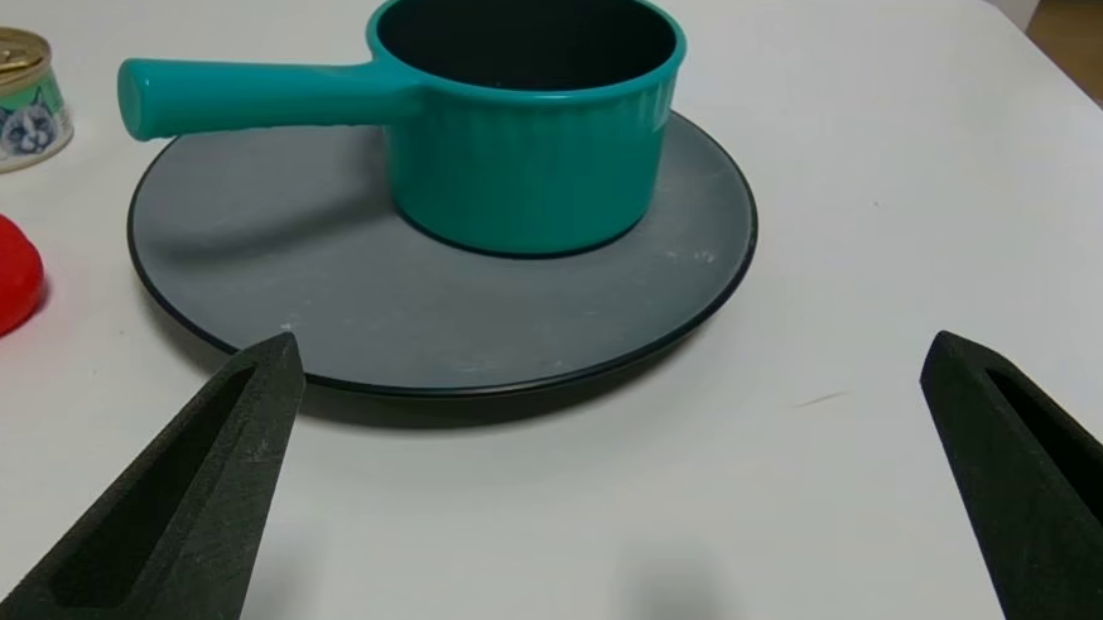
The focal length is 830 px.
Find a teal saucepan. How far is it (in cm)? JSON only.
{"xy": [535, 128], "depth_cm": 25.9}
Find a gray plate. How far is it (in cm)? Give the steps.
Pixel: (277, 248)
Edge pixels: (136, 269), (754, 249)
Apparent size = √((754 − 136)² + (269 − 249)²) = 618 px
Actual size ≈ 20.2 cm
Depth = focal length × actual size ÷ apparent size = 830 × 20.2 ÷ 618 = 27.1 cm
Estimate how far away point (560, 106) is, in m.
0.253
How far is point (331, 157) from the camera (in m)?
0.341
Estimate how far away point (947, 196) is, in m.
0.366
